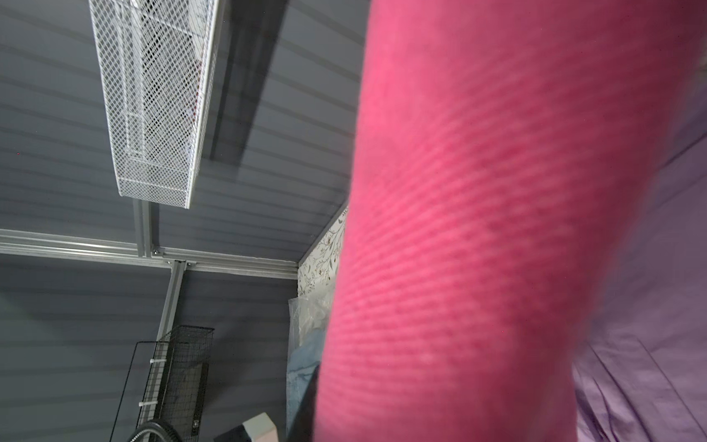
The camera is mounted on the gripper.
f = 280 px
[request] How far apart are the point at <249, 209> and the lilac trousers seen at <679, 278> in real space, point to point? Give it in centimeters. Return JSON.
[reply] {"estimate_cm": 75.8}
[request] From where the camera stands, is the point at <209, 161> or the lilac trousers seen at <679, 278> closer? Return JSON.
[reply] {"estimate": "lilac trousers seen at <679, 278>"}
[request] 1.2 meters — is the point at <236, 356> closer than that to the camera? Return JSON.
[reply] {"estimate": true}
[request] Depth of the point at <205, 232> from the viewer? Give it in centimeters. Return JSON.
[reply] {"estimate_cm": 80.5}
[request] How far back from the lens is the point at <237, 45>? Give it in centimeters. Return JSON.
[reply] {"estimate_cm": 42.8}
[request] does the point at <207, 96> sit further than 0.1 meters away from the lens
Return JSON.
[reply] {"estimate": true}
